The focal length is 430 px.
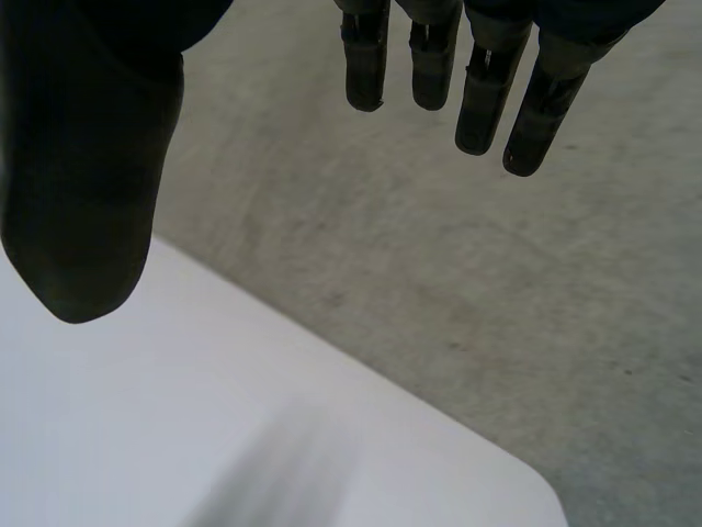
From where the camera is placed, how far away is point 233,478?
0.382 metres

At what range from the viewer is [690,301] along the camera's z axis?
0.589 meters

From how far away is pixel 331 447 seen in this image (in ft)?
1.588

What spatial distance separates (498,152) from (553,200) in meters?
0.104

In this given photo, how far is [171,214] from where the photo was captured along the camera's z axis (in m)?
0.761

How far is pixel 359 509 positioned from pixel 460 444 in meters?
0.267

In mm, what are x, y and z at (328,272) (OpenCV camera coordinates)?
(-31, 21, 713)

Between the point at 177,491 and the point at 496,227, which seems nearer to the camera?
the point at 177,491

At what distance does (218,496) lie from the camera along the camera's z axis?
357 mm

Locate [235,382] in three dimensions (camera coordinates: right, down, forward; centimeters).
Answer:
(-13.0, 14.2, 50.0)

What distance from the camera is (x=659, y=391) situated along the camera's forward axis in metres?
0.621

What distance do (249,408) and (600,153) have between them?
22.11 inches

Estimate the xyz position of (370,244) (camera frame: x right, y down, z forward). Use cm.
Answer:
(3.7, -2.5, 68.9)

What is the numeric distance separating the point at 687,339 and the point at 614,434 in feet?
0.574

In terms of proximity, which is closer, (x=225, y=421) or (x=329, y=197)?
(x=225, y=421)

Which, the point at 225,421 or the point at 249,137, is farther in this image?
the point at 249,137

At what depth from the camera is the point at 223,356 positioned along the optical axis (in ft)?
1.755

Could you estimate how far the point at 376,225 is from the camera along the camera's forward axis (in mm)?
682

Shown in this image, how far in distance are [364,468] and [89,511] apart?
27.7cm

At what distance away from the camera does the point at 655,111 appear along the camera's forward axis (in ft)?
1.842

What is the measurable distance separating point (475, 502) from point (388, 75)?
0.591 metres
